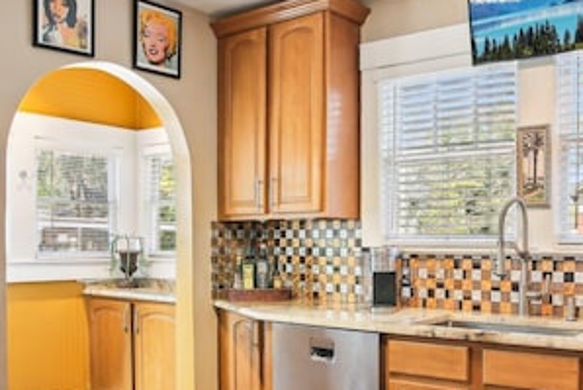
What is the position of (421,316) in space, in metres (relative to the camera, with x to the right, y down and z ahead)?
(0.62, 0.58, 2.97)

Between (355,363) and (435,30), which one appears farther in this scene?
(435,30)

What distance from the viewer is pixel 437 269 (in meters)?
3.23

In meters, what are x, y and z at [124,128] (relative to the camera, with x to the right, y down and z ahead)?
(-1.26, -0.50, 5.10)

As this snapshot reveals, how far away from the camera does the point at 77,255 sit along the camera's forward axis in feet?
15.6

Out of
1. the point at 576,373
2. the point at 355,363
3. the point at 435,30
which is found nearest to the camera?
the point at 576,373

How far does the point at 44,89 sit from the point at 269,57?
1818 millimetres

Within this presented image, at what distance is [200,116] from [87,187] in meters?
1.45

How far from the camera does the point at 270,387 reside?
10.3 ft

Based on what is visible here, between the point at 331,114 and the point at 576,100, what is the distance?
124 cm

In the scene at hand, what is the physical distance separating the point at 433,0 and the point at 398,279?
1.46m

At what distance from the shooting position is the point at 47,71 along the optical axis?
3.21 metres

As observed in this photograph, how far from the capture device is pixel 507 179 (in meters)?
3.02

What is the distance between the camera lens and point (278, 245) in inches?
159

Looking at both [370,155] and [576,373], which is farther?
[370,155]

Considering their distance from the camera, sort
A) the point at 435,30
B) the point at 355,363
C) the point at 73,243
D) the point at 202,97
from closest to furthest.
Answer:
the point at 355,363
the point at 435,30
the point at 202,97
the point at 73,243

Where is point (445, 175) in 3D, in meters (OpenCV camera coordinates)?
(0.80, -0.10, 3.24)

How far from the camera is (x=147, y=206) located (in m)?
5.05

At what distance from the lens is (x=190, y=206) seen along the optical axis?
12.4ft

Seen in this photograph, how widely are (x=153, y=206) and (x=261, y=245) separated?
4.15 feet

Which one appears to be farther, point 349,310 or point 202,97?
point 202,97

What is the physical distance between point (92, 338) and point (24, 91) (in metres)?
2.16

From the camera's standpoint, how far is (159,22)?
366 cm
